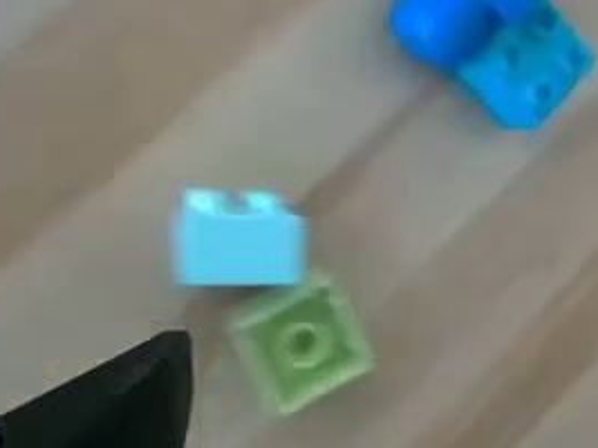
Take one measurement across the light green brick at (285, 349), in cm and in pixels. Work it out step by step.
True size ≈ 3.6 cm
Opposite edges: (245, 369), (356, 314)
Size in pixels = √((356 - 245)² + (369 - 314)²) = 124 px
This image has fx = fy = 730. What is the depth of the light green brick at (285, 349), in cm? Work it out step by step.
Depth = focal length × true size / size in pixels = 730 × 3.6 / 124 = 21.2 cm
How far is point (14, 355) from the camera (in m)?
0.21
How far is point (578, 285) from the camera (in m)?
0.27
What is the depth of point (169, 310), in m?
0.23
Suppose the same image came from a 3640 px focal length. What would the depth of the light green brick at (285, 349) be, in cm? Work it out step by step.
Depth = focal length × true size / size in pixels = 3640 × 3.6 / 124 = 105.7 cm
